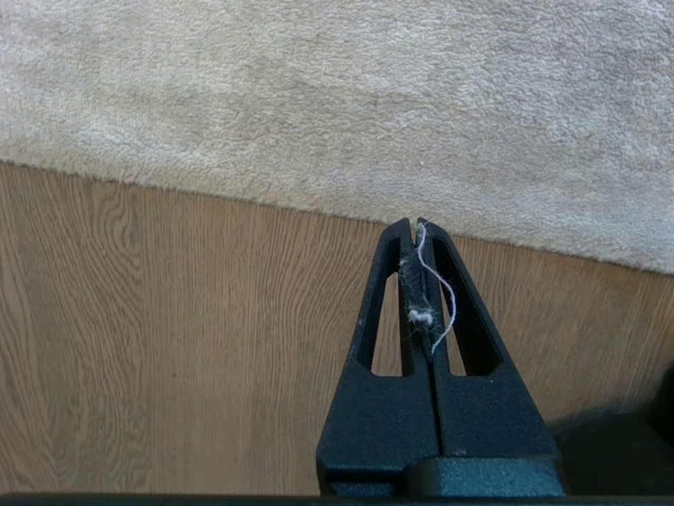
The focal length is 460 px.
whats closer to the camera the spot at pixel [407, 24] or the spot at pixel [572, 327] the spot at pixel [407, 24]
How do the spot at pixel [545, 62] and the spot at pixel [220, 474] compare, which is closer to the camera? the spot at pixel [545, 62]
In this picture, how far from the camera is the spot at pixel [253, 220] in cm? 47.2 cm
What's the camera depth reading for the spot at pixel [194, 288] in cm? 51.3 cm
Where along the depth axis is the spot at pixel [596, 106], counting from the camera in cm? 37.7 cm
